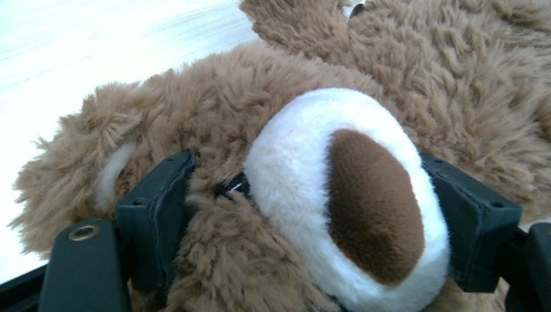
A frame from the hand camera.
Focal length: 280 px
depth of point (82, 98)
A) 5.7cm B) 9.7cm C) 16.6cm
C

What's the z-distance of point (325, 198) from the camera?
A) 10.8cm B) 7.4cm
B

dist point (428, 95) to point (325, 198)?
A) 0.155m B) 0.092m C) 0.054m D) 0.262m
B

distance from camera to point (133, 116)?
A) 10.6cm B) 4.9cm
A

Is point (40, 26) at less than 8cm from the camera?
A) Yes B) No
B

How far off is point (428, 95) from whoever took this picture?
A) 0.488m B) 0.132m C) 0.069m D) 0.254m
B

